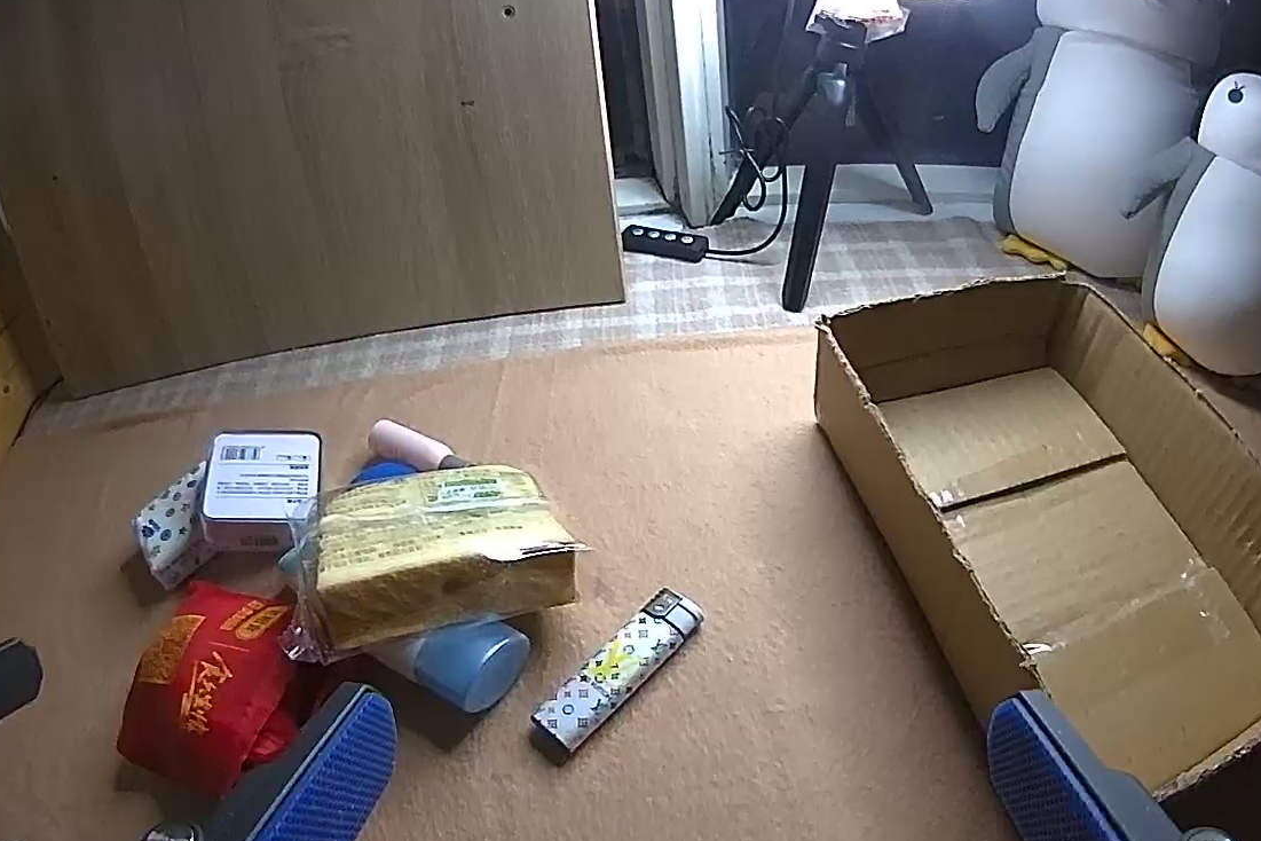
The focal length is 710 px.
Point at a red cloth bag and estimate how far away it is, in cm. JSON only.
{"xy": [199, 691], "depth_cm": 23.8}
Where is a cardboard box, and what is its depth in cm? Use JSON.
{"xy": [927, 548], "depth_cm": 26.7}
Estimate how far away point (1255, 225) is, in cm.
29.8
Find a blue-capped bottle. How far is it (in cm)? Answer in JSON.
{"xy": [480, 662], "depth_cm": 26.5}
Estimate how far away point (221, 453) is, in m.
0.333
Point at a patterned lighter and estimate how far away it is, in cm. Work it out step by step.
Location: (620, 676)
Edge pixels: (537, 748), (690, 599)
Size in pixels = √((690 - 537)² + (748 - 599)²) = 214 px
Physical size ≈ 9.0 cm
Distance = focal length × physical size / size in pixels = 710 × 9.0 / 214 = 29.9 cm
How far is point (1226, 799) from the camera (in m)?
0.214
